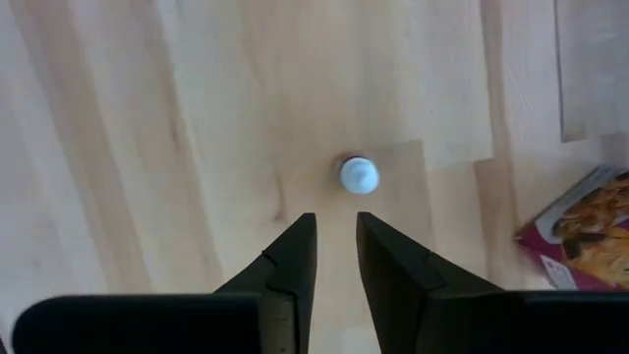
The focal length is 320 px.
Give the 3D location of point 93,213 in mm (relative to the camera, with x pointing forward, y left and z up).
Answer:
(186, 127, -22)

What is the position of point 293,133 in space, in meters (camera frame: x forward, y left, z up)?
(0.185, 0.011, 0.025)

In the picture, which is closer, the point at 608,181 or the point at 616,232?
the point at 616,232

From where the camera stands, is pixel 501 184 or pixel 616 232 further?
pixel 501 184

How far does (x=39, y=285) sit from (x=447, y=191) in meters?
0.25

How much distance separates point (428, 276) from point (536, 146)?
6.98 inches

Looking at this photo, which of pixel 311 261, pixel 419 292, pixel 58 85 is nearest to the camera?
pixel 419 292

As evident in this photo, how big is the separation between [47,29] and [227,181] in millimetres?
123

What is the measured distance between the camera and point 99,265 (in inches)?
7.51

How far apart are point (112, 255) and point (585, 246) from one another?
0.856 feet

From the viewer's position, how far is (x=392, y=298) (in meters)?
0.07

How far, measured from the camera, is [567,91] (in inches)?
7.51

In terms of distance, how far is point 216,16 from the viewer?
173mm

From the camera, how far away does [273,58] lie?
7.01 inches

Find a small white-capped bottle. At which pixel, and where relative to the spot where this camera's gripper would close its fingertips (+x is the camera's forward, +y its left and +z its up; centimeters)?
(359,174), offset (4.9, -1.3, 1.9)

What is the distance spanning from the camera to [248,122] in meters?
0.18

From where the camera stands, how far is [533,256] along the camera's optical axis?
0.616 ft

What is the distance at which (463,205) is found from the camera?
0.650ft
